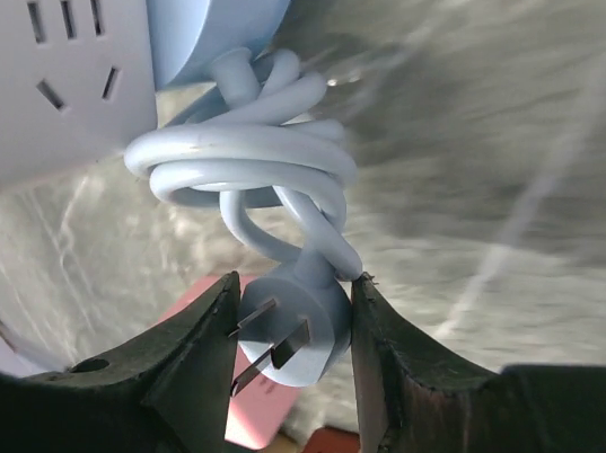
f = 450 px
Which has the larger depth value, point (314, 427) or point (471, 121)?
Point (314, 427)
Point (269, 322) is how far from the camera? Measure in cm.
About 13.1 cm
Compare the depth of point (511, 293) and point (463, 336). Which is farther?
Point (463, 336)
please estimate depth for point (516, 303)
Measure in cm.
About 15.6 cm
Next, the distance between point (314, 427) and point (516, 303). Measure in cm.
About 20.2 cm
